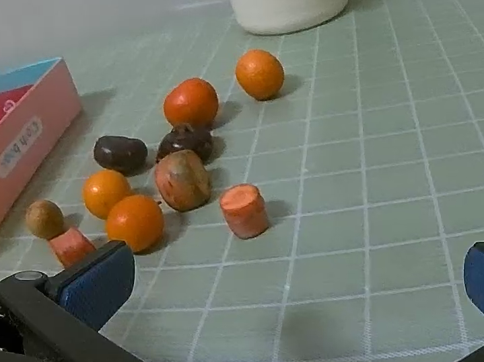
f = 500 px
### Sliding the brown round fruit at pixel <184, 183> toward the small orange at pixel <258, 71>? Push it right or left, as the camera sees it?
Right.

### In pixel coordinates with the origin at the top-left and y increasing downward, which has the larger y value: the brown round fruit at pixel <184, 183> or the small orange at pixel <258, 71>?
The brown round fruit.

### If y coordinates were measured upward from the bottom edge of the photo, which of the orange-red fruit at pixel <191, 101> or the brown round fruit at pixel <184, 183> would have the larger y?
The orange-red fruit.

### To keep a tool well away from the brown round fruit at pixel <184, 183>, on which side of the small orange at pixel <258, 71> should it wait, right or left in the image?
Right.

